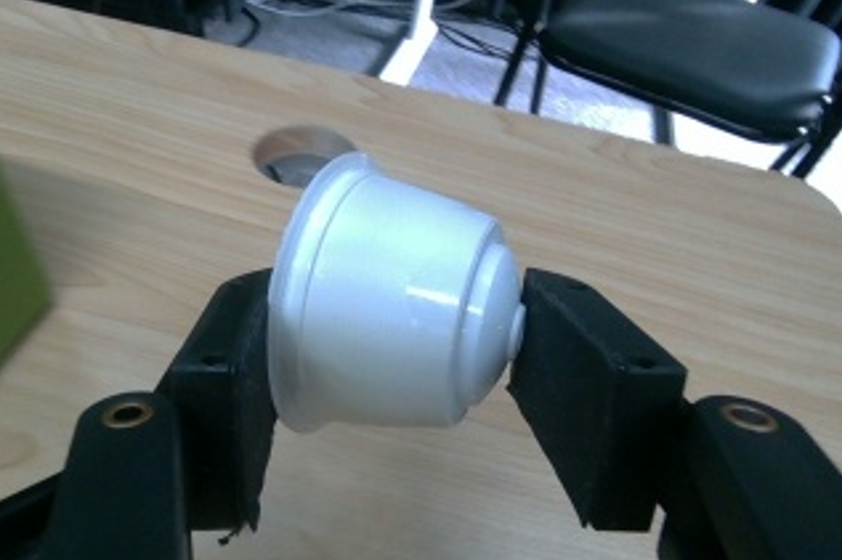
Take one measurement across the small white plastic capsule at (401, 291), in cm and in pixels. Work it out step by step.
Actual span ~ 3.9 cm
Endpoints: (269, 291), (519, 291)
Span in pixels = 519 - 269 = 250 px
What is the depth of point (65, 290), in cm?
20.3
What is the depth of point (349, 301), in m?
0.083
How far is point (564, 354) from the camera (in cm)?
8.1
